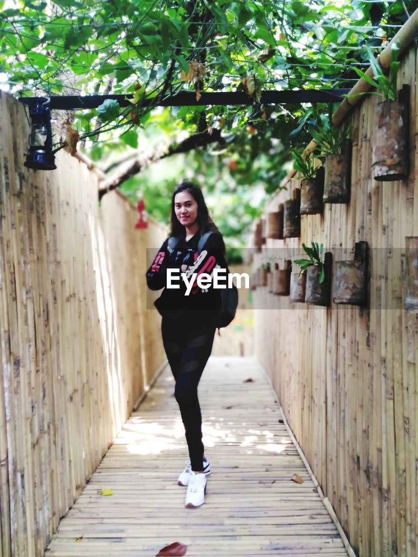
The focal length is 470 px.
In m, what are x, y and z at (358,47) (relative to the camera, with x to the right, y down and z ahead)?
(0.58, -0.89, 1.81)

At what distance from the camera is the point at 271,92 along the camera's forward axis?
1976 millimetres

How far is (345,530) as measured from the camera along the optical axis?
1933 millimetres

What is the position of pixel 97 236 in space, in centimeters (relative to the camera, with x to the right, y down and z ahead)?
(-73, -27, 307)

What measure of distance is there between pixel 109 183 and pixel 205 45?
1.51 meters

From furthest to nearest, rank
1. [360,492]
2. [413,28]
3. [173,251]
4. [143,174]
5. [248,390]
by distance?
[143,174] → [248,390] → [173,251] → [360,492] → [413,28]

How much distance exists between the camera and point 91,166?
2.99 m

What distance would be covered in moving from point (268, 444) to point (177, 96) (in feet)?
6.98

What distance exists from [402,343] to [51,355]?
56.1 inches

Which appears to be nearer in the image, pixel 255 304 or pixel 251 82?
pixel 251 82

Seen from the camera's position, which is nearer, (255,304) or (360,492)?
(360,492)

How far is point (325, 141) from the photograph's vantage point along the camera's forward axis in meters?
2.05

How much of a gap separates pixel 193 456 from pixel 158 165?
26.1 feet

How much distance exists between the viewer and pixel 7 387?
64.5 inches

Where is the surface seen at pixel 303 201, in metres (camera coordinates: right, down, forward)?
(0.47, -0.38, 2.35)

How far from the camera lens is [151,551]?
73.4 inches

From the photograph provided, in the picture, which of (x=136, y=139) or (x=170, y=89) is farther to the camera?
(x=136, y=139)

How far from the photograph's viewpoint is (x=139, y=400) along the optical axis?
414 centimetres

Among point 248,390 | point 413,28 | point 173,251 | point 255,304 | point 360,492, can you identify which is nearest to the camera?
point 413,28

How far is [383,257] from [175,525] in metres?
1.44

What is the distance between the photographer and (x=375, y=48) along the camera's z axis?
6.03ft

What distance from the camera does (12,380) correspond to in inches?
66.1

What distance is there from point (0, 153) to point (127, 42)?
60 cm
